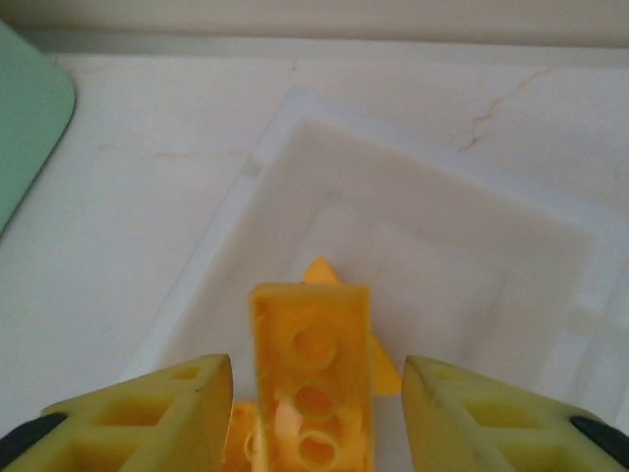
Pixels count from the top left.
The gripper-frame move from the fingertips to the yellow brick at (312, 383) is 2 mm left, 10 mm down and 6 mm forward.
